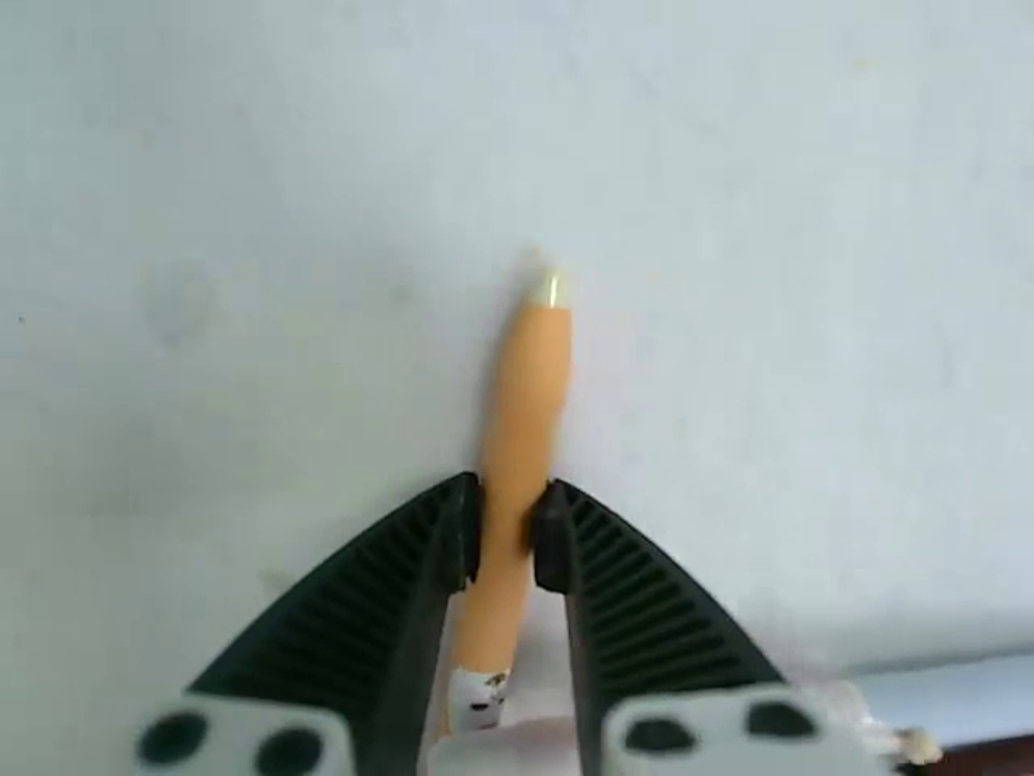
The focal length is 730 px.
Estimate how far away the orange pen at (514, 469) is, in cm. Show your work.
Real span ~ 8.4 cm
Endpoints: (468, 726), (550, 271)
Span in pixels = sqrt((550 - 468)**2 + (726 - 271)**2) = 462 px
Depth = focal length * real span / span in pixels = 730 * 8.4 / 462 = 13.3 cm
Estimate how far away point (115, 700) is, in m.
0.145
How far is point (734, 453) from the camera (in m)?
0.130
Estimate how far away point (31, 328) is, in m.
0.128
